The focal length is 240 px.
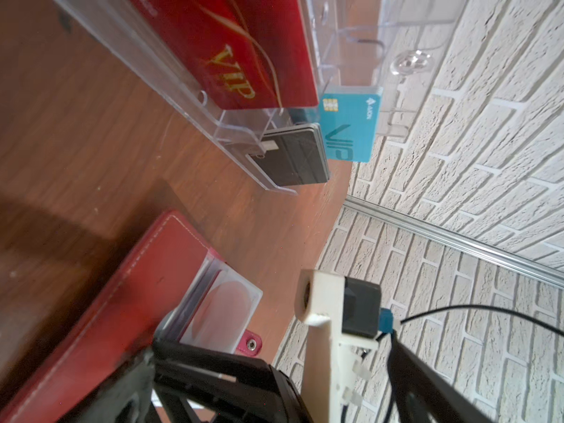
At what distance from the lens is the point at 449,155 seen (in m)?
0.551

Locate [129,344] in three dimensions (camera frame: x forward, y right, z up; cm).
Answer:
(11.2, -7.7, -6.2)

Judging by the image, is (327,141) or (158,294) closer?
(158,294)

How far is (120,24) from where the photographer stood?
0.248 ft

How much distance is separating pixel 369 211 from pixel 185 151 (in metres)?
0.785

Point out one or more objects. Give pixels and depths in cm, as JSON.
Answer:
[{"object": "rack", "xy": [232, 135], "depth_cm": 12.9}, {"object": "holder", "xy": [145, 286], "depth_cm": 11.0}]

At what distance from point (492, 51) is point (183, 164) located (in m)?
0.489

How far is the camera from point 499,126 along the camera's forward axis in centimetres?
45.6

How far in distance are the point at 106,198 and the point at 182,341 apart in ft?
0.332

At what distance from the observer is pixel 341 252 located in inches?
31.31

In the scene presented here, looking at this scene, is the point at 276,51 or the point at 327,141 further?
the point at 327,141

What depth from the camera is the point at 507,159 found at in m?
0.499

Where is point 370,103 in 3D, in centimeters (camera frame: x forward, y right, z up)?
(13.2, 4.7, 5.4)

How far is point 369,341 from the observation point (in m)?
0.139

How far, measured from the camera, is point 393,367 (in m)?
0.089

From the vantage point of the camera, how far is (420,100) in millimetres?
481

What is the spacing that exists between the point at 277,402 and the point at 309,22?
153mm

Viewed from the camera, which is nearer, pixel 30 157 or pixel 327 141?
pixel 30 157
